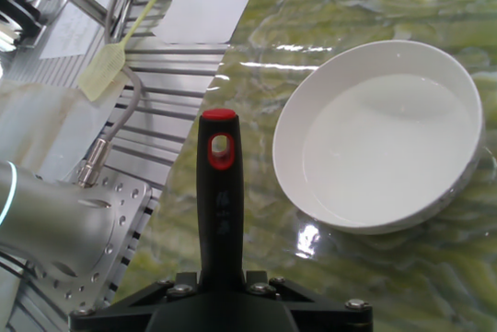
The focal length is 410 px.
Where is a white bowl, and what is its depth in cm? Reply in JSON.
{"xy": [378, 135], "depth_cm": 42.7}
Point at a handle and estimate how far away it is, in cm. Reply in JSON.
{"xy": [219, 169], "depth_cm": 16.3}
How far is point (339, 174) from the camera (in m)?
0.429
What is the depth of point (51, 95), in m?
1.161
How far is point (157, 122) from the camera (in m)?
0.705
